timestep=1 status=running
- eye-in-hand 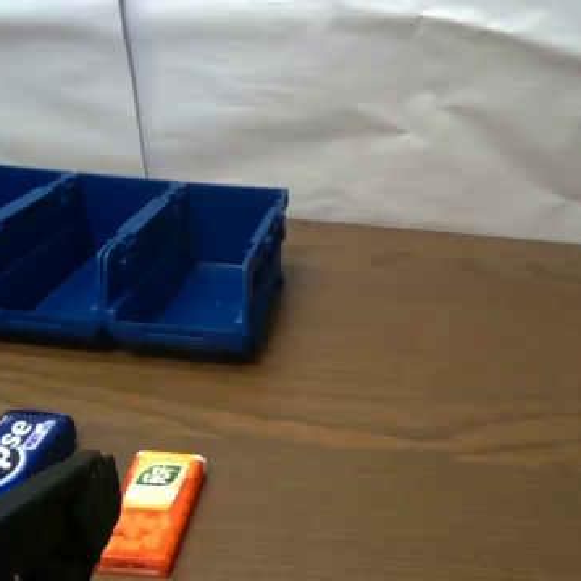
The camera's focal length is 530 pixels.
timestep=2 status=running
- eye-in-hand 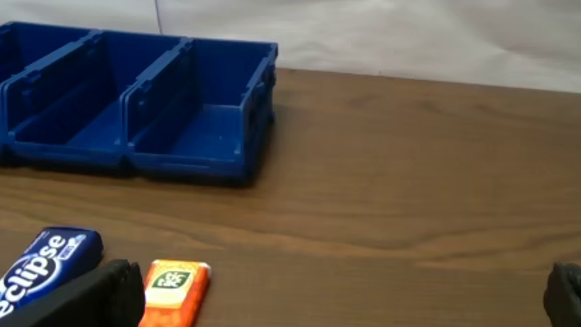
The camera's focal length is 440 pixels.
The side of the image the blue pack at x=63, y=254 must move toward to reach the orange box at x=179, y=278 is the right.
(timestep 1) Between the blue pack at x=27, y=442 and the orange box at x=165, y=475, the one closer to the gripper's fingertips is the orange box.
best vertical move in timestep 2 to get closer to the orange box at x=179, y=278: down
